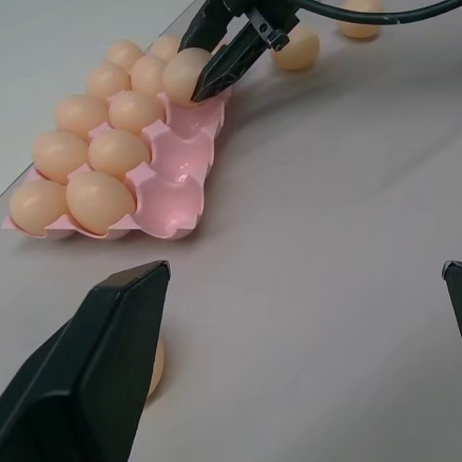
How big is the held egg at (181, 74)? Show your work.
Real size ~ 4.4 cm
Opposite edges: (171, 99), (193, 49)
Size in the image = sqrt((193 - 171)**2 + (99 - 49)**2) = 55 px
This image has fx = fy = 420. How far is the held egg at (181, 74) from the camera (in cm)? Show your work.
Depth = focal length * real size / size in the image = 420 * 4.4 / 55 = 33.6 cm
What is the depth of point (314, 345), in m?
0.227
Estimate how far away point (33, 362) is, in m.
0.063
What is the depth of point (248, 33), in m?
0.294
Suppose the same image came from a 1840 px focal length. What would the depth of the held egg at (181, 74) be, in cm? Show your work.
Depth = focal length * real size / size in the image = 1840 * 4.4 / 55 = 147.2 cm
